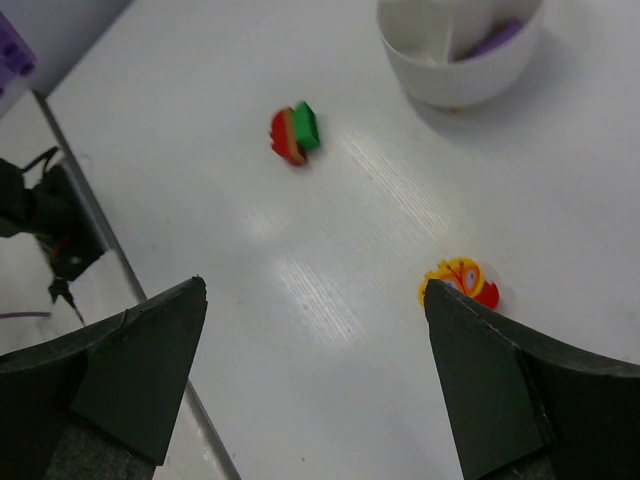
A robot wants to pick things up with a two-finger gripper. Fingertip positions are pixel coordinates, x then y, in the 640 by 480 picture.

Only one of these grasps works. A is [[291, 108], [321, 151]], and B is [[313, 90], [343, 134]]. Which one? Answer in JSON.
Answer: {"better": "A", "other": "misses"}

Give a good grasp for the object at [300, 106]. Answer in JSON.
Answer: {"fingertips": [[275, 163], [325, 111]]}

